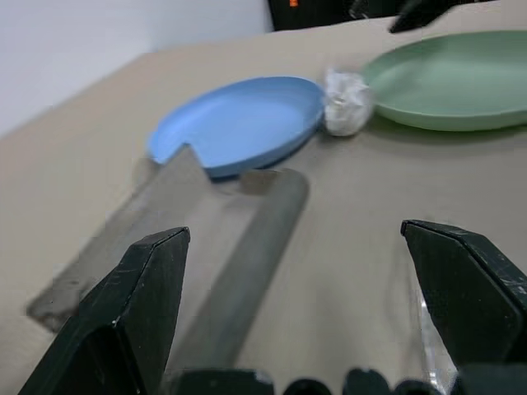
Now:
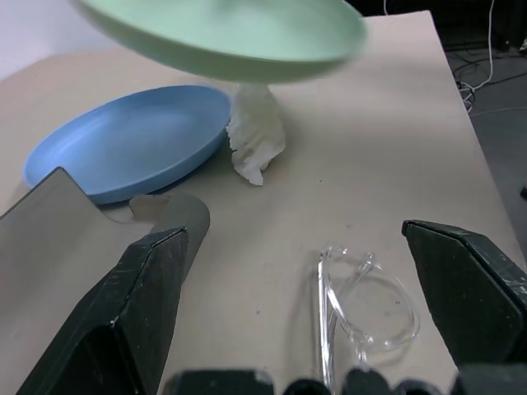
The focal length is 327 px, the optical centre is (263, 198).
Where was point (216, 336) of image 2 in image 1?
[316, 293]
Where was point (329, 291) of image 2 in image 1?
hidden
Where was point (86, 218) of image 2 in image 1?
[198, 189]
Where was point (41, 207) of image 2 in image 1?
[170, 175]
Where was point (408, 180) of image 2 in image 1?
[501, 171]
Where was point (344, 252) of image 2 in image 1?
hidden
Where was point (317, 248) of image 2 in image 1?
hidden
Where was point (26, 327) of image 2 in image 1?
hidden
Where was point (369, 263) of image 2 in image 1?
hidden
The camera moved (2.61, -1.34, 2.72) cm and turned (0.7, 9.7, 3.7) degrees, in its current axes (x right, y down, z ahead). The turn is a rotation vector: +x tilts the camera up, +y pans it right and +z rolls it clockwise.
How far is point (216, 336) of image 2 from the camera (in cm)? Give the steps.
Same point in image 1: (316, 293)
Lens distortion: small
With the camera's turn undone = (316, 293) rotated by (-0.7, -9.7, -3.7) degrees = (266, 294)
Parallax in x = 266 - 216 = 50 px
Pixels from centre = 266 - 263 = 3 px
Depth = (focal length * move right - pixels from centre * move ahead) / parallax = (327 * 2.61 - 3 * 2.72) / 50 = (853.47 - 8.16) / 50 = 845.31 / 50 = 16.9 cm
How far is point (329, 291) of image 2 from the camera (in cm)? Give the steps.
Same point in image 1: hidden, so can't triangulate
Estimated depth ≈ 17.3 cm
